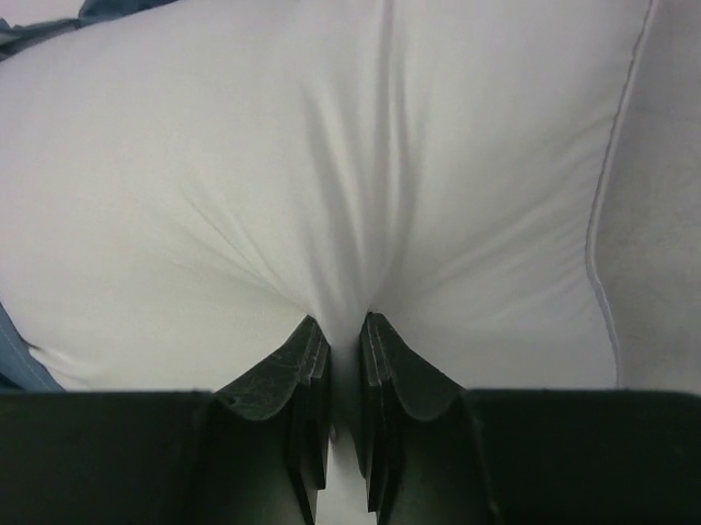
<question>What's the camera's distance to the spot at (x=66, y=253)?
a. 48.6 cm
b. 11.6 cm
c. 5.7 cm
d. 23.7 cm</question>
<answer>d</answer>
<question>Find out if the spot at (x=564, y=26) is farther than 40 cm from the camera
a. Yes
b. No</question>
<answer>b</answer>
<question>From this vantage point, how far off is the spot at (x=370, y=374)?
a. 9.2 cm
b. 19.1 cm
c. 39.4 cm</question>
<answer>a</answer>
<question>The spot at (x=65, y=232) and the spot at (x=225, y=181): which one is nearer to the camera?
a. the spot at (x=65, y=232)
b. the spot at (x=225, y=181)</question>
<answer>b</answer>
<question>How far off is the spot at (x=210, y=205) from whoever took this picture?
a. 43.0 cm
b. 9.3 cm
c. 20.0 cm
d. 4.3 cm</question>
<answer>c</answer>
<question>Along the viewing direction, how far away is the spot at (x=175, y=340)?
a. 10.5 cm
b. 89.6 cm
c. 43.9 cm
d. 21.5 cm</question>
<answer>d</answer>
